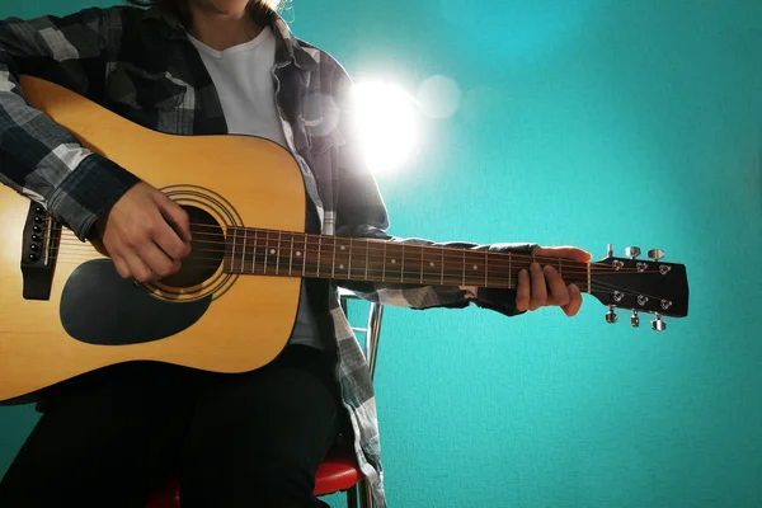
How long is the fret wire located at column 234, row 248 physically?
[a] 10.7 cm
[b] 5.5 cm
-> b
